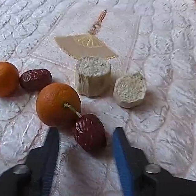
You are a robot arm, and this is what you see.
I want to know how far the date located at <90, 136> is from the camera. Roughly 12.1 cm
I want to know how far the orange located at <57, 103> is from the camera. Roughly 12.5 cm
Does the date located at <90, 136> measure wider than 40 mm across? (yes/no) No
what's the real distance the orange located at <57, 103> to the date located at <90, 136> Roughly 3.1 cm
